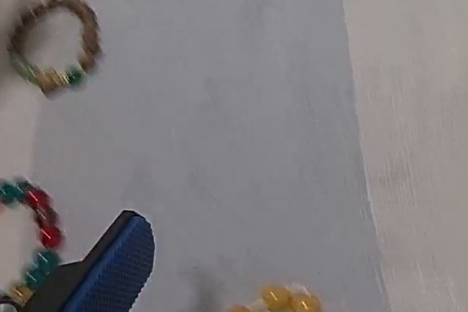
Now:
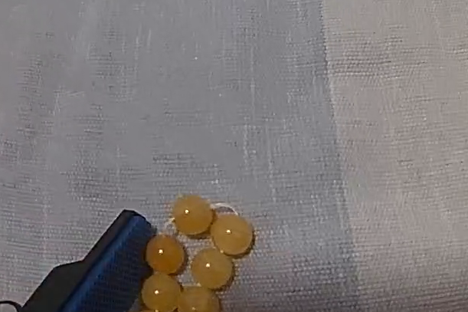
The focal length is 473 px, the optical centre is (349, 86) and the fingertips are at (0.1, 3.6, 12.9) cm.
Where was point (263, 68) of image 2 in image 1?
[317, 183]
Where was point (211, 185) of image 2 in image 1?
[286, 272]
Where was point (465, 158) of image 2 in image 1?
out of view
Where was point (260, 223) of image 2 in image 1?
[325, 298]
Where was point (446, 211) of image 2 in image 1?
[457, 289]
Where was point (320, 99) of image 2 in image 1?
[362, 208]
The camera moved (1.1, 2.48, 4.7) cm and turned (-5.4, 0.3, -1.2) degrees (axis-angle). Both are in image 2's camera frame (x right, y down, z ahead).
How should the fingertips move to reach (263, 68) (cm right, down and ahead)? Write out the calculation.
Same point in image 1: (317, 183)
Lens distortion: small
Without the rotation = (317, 183) rotated by (5.4, -0.3, 1.2) degrees = (313, 137)
Parallax in y = 137 - 68 = 69 px
Pixels from centre = 137 - 86 = 51 px
Depth = (focal length * move down - pixels from centre * move ahead) / parallax = (473 * 2.48 - 51 * 4.7) / 69 = (1173.04 - 239.7) / 69 = 933.34 / 69 = 13.5 cm
Right of the camera = (x - centre x) * depth / focal length = (263 - 349) * 13.5 / 473 = -2.5 cm
Down from the camera = (y - centre y) * depth / focal length = (68 - 86) * 13.5 / 473 = -0.5 cm
Offset = (right, down, depth) - fingertips = (-2.5, -0.5, 13.5) - (0.1, 3.6, 12.9) = (-2.6, -4.1, 0.6) cm
Is that point where the fingertips would close? no
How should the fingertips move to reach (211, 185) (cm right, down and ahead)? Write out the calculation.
Same point in image 1: (286, 272)
Lens distortion: large, but it has little effect on this depth
Without the rotation = (286, 272) rotated by (5.4, -0.3, 1.2) degrees = (282, 221)
Parallax in x = 282 - 211 = 71 px
Pixels from centre = 282 - 349 = -67 px
Depth = (focal length * move right - pixels from centre * move ahead) / parallax = (473 * 1.1 - (-67) * 4.7) / 71 = (520.3 - (-314.9)) / 71 = 835.2 / 71 = 11.8 cm
Right of the camera ≈ -3.6 cm
Down from the camera ≈ 2.6 cm
Offset = (right, down, depth) - fingertips = (-3.6, 2.6, 11.8) - (0.1, 3.6, 12.9) = (-3.7, -1.0, -1.1) cm
Is that point where the fingertips would close? maybe
